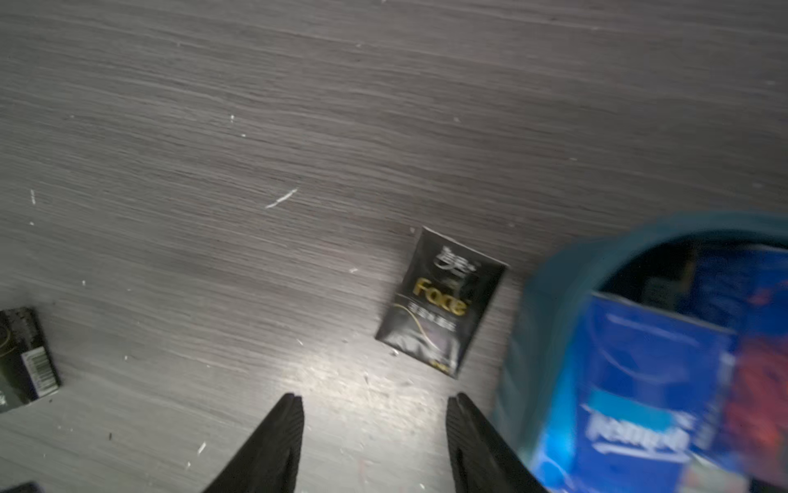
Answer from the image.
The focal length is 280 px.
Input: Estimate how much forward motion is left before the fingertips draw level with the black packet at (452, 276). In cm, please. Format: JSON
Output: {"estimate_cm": 5.7}
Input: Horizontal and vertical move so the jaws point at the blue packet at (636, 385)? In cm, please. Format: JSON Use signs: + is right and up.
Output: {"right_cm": 8.9, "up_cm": 0.5}
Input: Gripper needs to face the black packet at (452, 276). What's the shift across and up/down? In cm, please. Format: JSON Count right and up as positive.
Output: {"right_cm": 3.5, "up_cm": 1.4}
